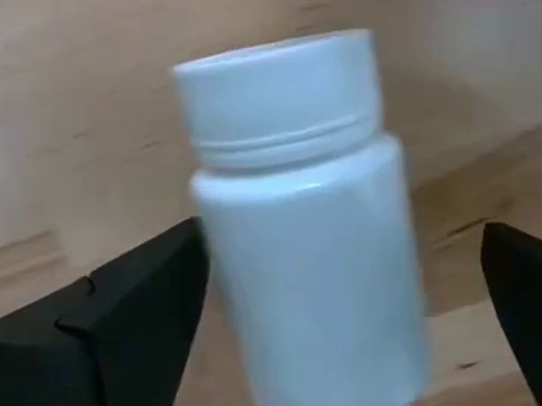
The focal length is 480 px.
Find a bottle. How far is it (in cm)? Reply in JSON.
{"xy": [298, 187], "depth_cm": 7.5}
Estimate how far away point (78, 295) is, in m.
0.067
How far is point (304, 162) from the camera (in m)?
0.075
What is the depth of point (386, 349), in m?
0.086
